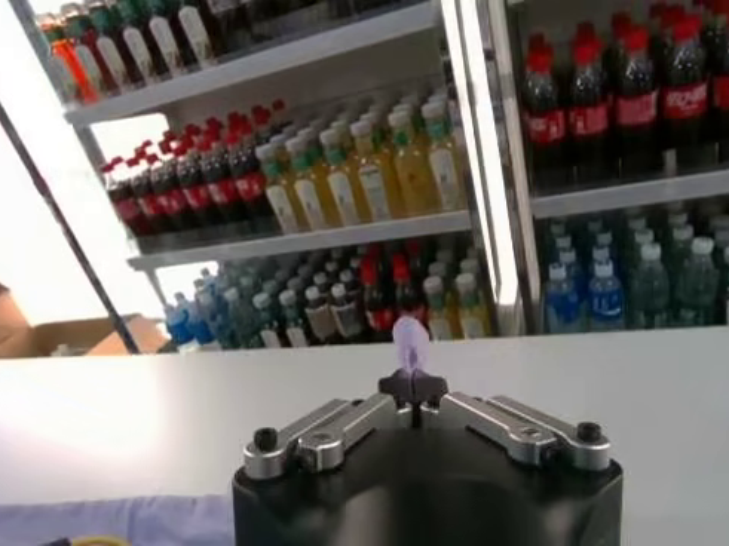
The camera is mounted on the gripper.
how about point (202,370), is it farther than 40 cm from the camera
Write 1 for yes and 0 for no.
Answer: 1
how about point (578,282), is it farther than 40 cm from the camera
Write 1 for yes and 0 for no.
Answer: 1
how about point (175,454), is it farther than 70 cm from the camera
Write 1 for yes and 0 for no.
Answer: 0
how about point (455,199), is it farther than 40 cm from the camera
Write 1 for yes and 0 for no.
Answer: 1
